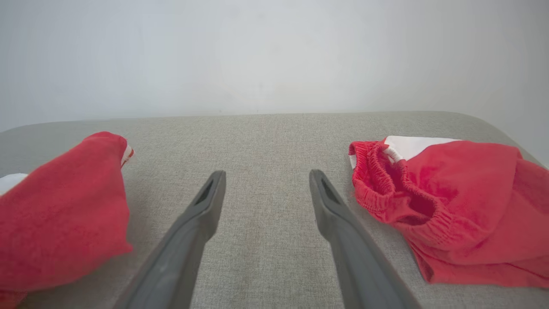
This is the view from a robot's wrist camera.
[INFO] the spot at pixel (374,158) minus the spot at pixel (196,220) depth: 12 centimeters
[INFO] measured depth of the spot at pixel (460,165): 19 centimeters
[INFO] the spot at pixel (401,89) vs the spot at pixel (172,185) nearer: the spot at pixel (172,185)
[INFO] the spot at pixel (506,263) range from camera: 15 centimeters
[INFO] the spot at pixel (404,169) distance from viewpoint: 18 centimeters
